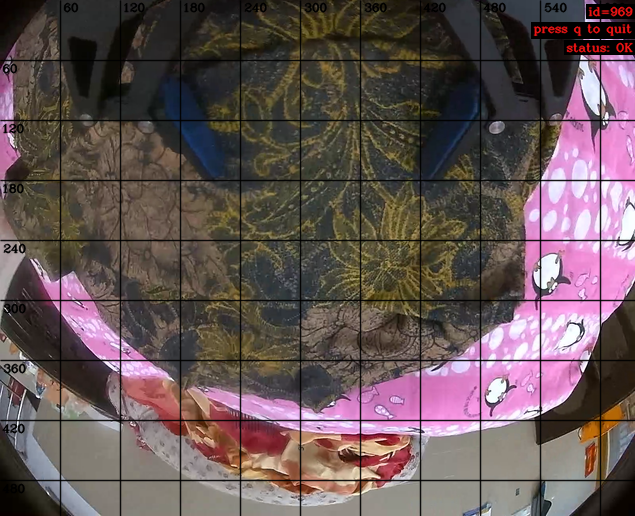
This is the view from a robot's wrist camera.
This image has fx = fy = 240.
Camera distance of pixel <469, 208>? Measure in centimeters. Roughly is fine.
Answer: around 10 cm
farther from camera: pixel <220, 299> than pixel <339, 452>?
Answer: no
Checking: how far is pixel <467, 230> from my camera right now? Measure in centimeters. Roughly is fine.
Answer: around 11 cm
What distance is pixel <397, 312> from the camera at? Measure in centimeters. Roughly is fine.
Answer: around 14 cm
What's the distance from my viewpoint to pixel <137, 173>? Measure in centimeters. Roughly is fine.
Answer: around 11 cm
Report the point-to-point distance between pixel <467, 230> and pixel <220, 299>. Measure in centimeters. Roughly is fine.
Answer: around 16 cm
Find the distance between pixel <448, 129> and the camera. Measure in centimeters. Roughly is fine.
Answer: around 7 cm
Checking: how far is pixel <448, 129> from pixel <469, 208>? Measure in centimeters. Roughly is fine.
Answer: around 5 cm
